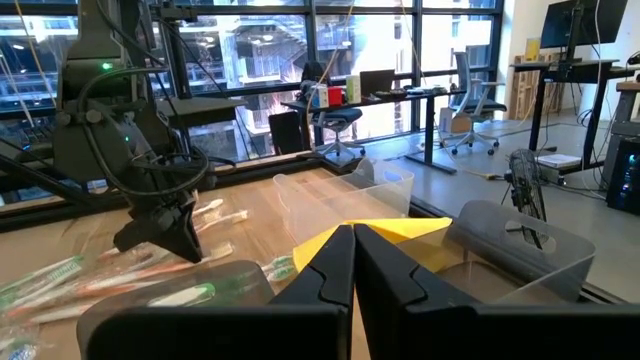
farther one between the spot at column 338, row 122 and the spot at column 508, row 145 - The spot at column 508, row 145.
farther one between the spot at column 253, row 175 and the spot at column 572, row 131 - The spot at column 572, row 131.
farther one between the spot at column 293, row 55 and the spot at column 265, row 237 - The spot at column 293, row 55.
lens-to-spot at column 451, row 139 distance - 4.1m.
